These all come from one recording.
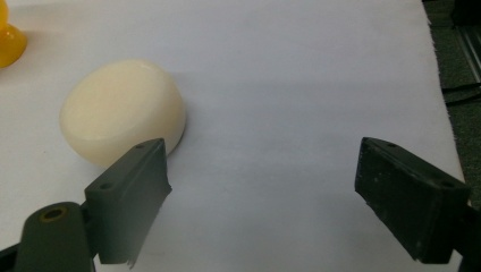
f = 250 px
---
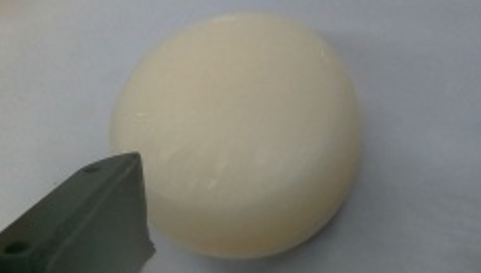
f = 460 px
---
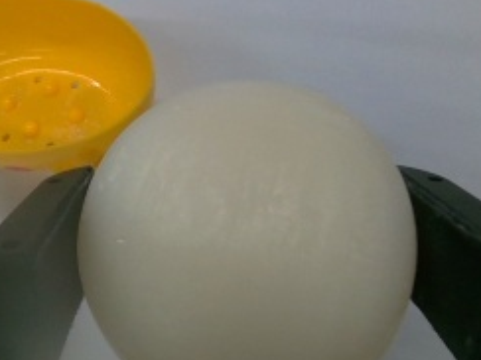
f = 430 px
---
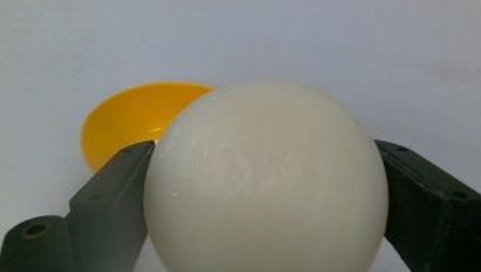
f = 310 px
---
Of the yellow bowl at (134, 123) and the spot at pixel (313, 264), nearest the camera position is the spot at pixel (313, 264).
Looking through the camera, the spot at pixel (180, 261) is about 7 centimeters away.
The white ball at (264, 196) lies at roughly 7 centimeters from the camera.
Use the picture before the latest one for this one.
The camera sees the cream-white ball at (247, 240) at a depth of 7 centimeters.
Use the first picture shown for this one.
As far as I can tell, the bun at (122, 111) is 13 centimeters from the camera.
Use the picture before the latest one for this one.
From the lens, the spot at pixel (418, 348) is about 15 centimeters away.
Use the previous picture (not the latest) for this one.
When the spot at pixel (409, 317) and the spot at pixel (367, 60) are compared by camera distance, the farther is the spot at pixel (367, 60).
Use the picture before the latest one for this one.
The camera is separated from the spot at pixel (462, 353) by 8 centimeters.
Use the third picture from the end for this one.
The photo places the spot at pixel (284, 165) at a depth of 11 centimeters.
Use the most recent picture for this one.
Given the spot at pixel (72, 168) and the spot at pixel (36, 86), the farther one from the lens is the spot at pixel (36, 86).
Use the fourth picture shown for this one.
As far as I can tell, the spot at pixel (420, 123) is 21 centimeters from the camera.
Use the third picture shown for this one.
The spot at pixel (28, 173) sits 20 centimeters from the camera.
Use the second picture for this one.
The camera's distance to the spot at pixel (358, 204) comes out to 13 centimeters.
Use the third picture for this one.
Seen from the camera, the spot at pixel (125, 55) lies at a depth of 17 centimeters.
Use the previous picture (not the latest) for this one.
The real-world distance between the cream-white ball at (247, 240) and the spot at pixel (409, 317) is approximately 11 centimeters.
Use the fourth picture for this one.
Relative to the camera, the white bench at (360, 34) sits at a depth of 25 centimeters.
